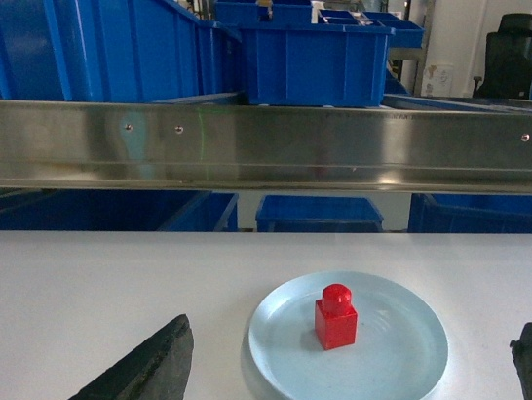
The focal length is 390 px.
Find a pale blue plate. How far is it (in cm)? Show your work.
Pixel: (399, 367)
Opposite edges: (248, 346), (447, 346)
Span in pixels = 447 - 248 = 199 px
True span ≈ 17.7 cm
Distance = focal length * true span / span in pixels = 390 * 17.7 / 199 = 34.7 cm
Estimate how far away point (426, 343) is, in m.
0.365
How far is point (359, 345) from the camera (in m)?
0.366
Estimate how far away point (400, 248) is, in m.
0.531
